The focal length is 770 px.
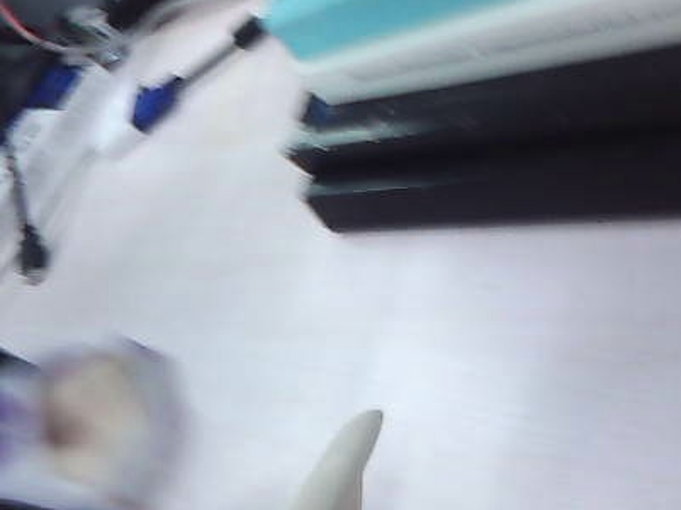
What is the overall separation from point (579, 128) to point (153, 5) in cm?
52.2

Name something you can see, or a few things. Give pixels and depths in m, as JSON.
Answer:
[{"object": "blurred packet", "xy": [89, 427], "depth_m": 0.216}]

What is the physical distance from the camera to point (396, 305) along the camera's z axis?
320 millimetres

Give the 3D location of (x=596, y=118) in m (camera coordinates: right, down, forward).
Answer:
(0.083, -0.044, 0.250)

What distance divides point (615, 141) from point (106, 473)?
0.610 feet

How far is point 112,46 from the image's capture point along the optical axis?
2.396 feet

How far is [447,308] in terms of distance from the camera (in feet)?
0.985

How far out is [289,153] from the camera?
35.3 centimetres

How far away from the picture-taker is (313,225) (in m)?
0.390

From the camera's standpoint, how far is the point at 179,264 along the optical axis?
453 mm

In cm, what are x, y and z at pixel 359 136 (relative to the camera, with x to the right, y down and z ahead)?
(0.8, -4.8, 31.9)

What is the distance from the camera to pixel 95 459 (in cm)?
21.0

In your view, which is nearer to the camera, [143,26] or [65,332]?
[65,332]

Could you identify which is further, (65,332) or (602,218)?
(65,332)

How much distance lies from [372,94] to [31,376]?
0.563 feet

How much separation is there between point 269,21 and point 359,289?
0.118 m

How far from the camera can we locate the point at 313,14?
1.007ft

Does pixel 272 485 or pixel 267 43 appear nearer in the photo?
pixel 272 485
